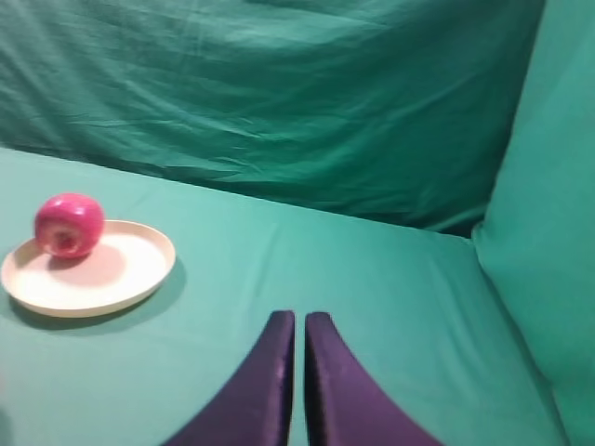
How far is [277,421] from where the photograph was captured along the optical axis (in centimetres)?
7.3

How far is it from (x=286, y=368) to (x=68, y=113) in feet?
2.580

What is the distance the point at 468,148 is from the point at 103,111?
0.564 m

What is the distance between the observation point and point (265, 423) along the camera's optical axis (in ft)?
0.232

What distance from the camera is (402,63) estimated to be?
616 mm

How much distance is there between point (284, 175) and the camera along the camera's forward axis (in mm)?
730

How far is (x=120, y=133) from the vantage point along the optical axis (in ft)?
2.470

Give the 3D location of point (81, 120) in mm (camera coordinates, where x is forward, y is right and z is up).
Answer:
(756, -351, 156)

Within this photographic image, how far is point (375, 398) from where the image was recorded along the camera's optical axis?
0.259 ft

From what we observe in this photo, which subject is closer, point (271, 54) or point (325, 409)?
point (325, 409)

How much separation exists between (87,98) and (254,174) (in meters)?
0.290

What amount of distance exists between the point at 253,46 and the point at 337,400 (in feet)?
2.065

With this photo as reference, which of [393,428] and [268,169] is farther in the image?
[268,169]

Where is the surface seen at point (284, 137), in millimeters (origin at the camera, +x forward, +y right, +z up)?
(700, -17, 120)

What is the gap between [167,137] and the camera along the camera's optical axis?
0.739 metres

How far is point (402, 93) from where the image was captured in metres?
0.635

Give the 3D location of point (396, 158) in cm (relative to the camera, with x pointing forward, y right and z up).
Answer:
(68.2, 14.9, 8.5)

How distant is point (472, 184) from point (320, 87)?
26.6 cm

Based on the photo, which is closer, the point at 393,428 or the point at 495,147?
the point at 393,428

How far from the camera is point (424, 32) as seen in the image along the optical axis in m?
0.592

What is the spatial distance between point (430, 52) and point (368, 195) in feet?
0.738
